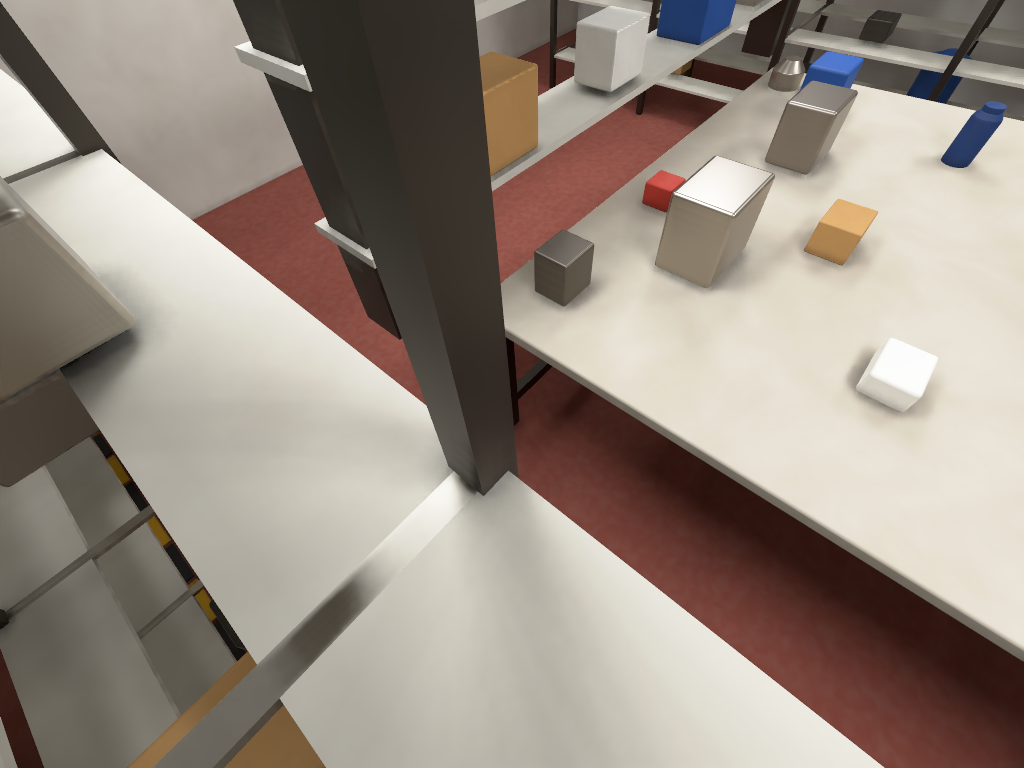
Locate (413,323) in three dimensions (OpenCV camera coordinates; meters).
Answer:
(-0.053, -0.033, 0.250)

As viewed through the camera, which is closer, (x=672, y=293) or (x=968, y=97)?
(x=672, y=293)

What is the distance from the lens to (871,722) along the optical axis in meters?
1.50

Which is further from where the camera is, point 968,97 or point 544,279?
point 968,97

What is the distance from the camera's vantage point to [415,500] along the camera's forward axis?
399mm

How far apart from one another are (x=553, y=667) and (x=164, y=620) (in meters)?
1.80

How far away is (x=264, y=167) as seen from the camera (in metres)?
3.66

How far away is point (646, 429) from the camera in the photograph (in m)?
2.20

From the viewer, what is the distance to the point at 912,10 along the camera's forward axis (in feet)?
11.91

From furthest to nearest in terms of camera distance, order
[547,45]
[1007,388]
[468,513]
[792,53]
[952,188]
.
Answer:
[547,45]
[792,53]
[952,188]
[1007,388]
[468,513]

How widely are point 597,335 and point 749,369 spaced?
474mm

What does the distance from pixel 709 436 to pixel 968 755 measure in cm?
135.7

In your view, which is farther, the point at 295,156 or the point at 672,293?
the point at 295,156

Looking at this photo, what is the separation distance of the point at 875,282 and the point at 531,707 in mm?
1894

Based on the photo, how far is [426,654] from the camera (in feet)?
1.08

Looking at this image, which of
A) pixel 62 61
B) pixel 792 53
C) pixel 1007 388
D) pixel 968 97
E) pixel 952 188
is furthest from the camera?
pixel 792 53

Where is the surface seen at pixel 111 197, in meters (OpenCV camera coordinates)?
(-0.631, -0.294, 0.726)

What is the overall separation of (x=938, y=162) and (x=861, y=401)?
4.971ft

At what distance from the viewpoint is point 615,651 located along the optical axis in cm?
32.4

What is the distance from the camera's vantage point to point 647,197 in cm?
191.6

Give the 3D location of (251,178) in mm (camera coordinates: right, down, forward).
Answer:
(-2052, -1618, 3627)

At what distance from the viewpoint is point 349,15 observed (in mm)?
131

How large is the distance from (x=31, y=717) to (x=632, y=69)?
8.544ft
